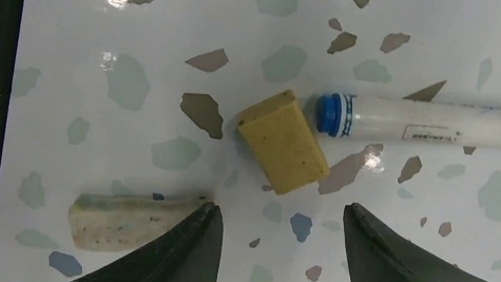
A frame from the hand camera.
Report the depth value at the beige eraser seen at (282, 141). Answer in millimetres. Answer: It's 142 millimetres away.
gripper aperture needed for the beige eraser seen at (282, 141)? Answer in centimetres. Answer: It measures about 2.1 centimetres.
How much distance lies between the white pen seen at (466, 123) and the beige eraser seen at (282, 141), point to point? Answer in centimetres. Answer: Straight line: 6.4 centimetres.
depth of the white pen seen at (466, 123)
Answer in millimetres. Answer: 143 millimetres.
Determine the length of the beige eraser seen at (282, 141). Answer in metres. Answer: Probably 0.033 metres.
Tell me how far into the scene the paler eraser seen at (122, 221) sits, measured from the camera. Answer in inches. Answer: The paler eraser seen at (122, 221) sits about 6.1 inches away.
